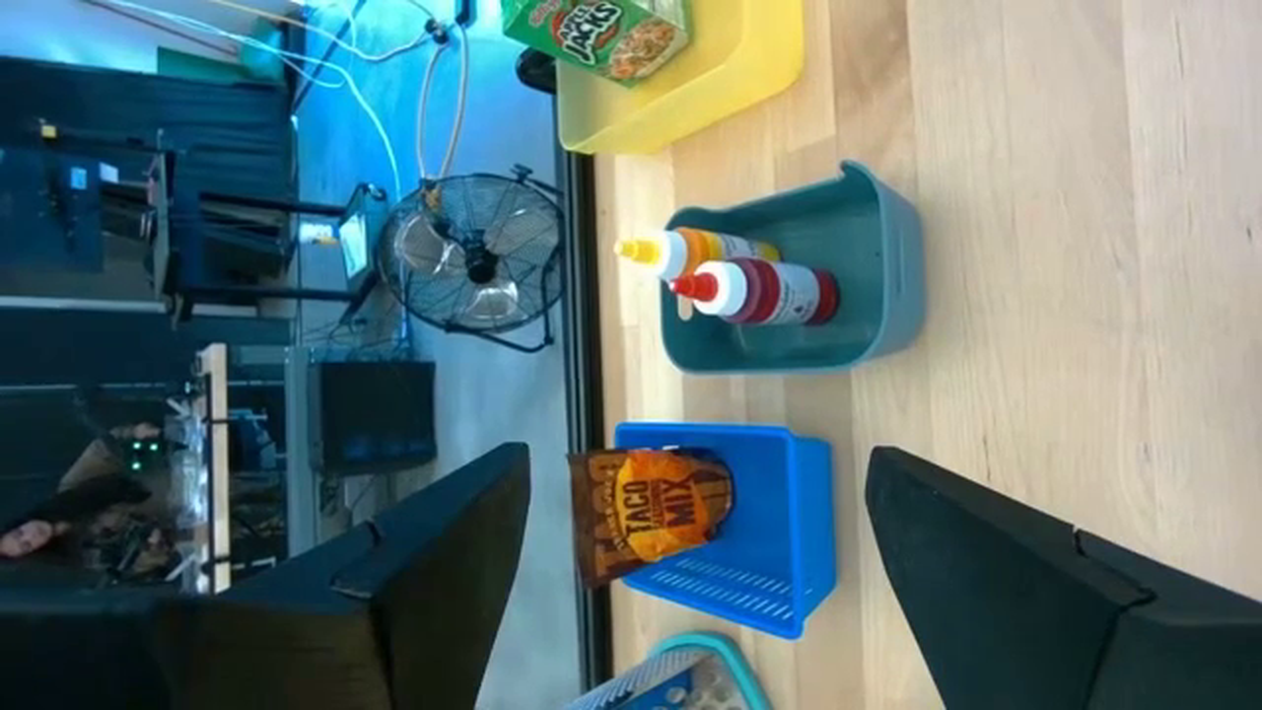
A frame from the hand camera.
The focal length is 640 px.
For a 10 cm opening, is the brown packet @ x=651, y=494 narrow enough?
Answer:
Yep.
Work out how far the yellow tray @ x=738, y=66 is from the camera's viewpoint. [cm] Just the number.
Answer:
37.3
